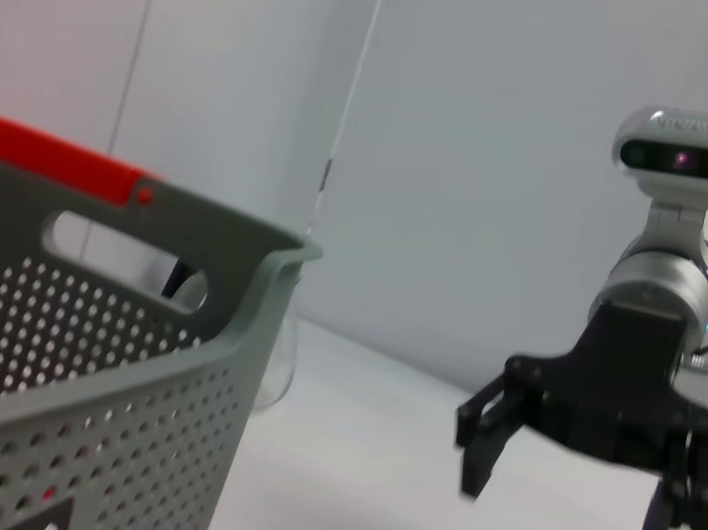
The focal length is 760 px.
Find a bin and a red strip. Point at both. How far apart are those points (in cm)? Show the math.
Bin: pixel (111, 341), depth ≈ 42.4 cm
Red strip: pixel (50, 155), depth ≈ 43.6 cm
Gap in the image plane ≈ 11.1 cm
Depth gap = 43.6 − 42.4 = 1.2 cm
Distance = √(gap in the image plane² + depth gap²) = √(11.1² + 1.2²) = 11.2 cm
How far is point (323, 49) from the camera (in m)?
0.859
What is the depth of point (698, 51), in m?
0.798
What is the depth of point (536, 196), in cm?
84.6
